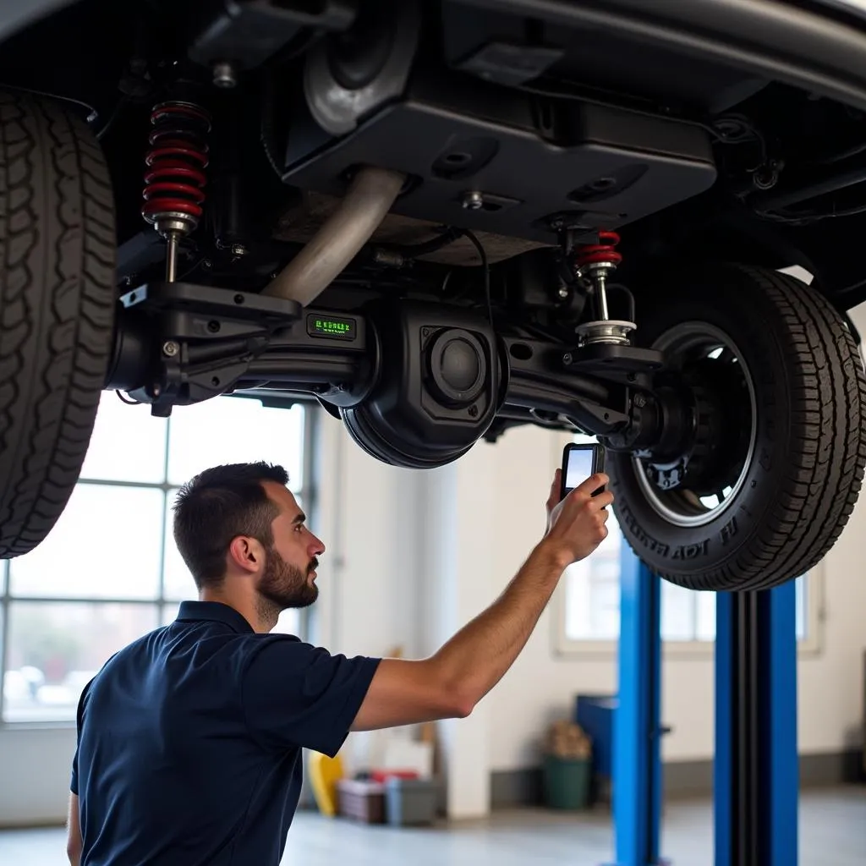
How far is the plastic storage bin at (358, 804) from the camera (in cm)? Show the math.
Edges: (337, 800), (385, 800)
Real size ~ 28.4 cm
Size in pixels = 385 - 337 = 48 px
Focal length ~ 1110 px
Depth = focal length * real size / size in pixels = 1110 * 28.4 / 48 = 656.8 cm
